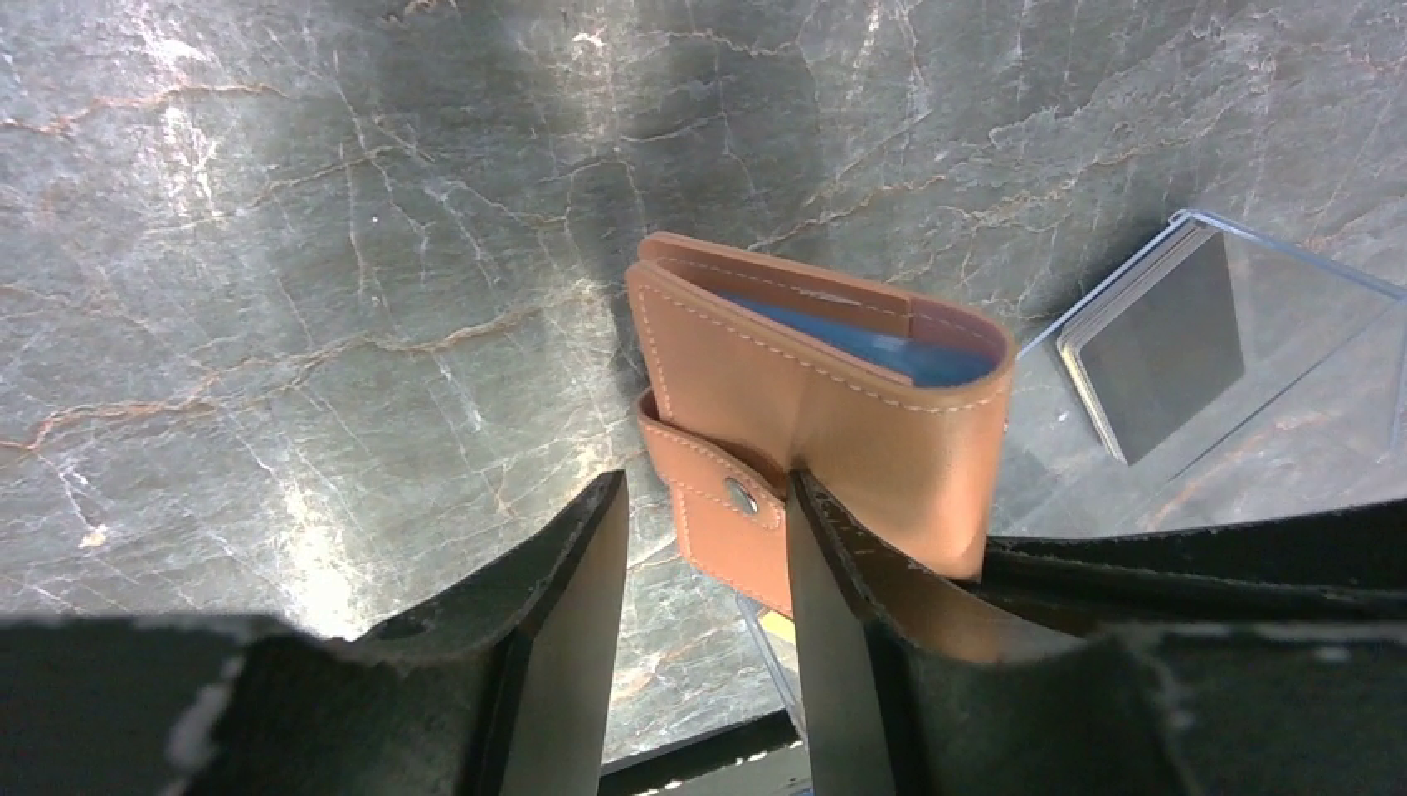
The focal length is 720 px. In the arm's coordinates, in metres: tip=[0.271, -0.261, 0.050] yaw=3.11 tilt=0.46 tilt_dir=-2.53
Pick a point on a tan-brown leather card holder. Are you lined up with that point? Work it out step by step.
Tan-brown leather card holder: pixel (764, 405)
Spot straight below the gripper: (681, 448)
Error right in the image ≈ 0.009 m
Error up in the image ≈ 0.022 m
Image right, in the arm's axes = (cos(yaw), sin(yaw)) = (cos(3.11), sin(3.11)) = (-1.000, 0.032)
Image up, in the arm's axes = (-sin(yaw), cos(yaw)) = (-0.032, -1.000)
Move = error right × image right + error up × image up = 0.009 × (-1.000, 0.032) + 0.022 × (-0.032, -1.000) = (-0.010, -0.022) m
New position = tip + move = (0.271, -0.261) + (-0.010, -0.022) = (0.261, -0.283) m
Distance to move = √((-0.010)² + (-0.022)²) = 0.024 m
Lined up (within 0.02 m)? 0.024 ≥ 0.02, so no
